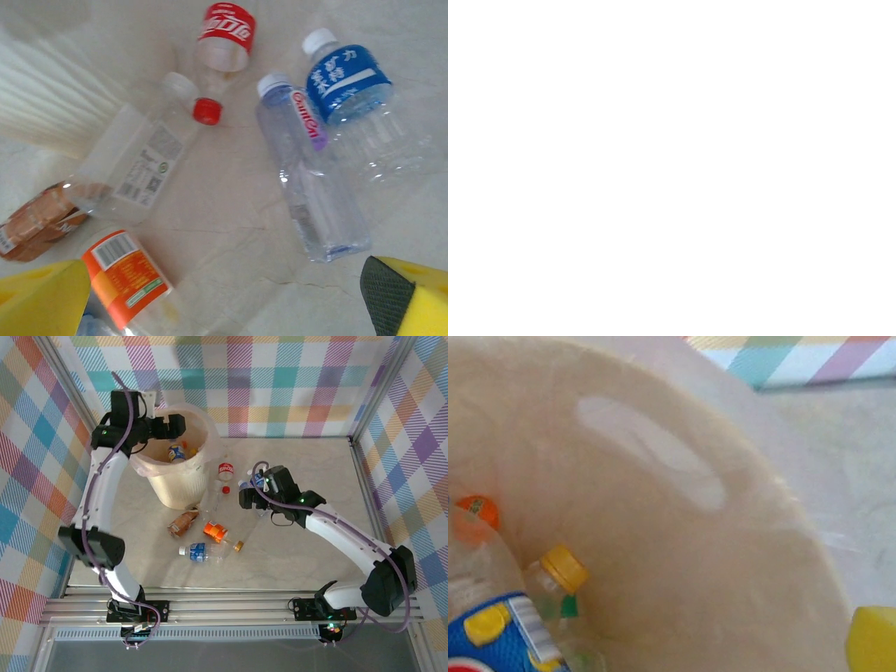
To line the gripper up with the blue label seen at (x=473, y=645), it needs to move 0.061 meters to the left.
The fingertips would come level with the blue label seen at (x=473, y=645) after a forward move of 0.082 meters.
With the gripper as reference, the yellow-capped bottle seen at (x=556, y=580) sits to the left.
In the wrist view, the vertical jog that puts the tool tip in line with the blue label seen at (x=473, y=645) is 0.095 meters down.
